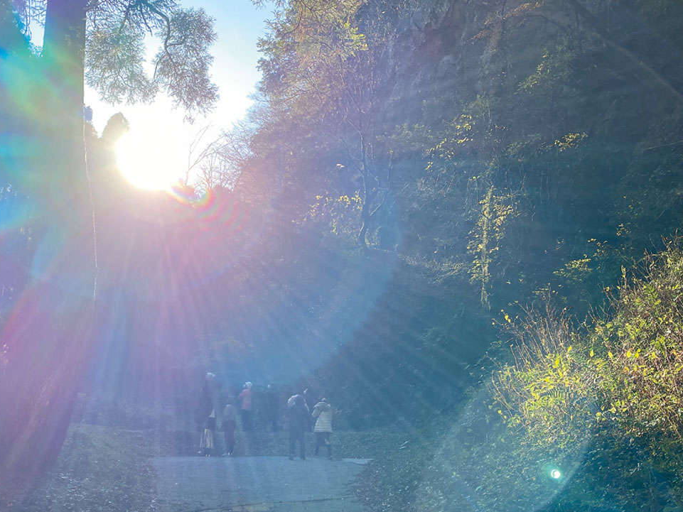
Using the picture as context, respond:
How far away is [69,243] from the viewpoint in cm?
878

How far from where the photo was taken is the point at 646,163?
1325cm

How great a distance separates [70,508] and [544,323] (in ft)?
26.0

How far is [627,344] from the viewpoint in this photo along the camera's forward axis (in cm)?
731

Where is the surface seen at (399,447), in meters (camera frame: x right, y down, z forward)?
(1.34, 4.44, 12.74)

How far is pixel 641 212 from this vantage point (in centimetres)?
1214

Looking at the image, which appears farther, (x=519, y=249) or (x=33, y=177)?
(x=519, y=249)

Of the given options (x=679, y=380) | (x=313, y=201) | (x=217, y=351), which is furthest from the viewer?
(x=313, y=201)

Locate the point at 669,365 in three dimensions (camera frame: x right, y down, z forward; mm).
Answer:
(3621, 1209, 5988)

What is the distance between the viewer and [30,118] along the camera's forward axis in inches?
324

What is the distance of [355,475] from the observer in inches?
435

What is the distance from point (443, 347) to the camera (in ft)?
51.3

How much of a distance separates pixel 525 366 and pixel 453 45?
64.6 ft

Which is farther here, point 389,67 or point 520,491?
point 389,67

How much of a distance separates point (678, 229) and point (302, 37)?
9.07 meters

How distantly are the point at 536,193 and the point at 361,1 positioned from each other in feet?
23.7

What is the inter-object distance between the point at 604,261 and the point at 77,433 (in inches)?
482

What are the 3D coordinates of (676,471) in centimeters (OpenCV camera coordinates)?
(308, 198, 498)

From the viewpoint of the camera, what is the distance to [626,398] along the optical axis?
620cm

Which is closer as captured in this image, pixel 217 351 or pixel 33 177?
pixel 33 177

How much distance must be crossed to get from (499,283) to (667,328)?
7.97m

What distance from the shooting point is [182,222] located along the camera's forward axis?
2883 centimetres

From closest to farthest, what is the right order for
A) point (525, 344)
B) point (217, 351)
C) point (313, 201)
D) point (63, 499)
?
1. point (63, 499)
2. point (525, 344)
3. point (217, 351)
4. point (313, 201)
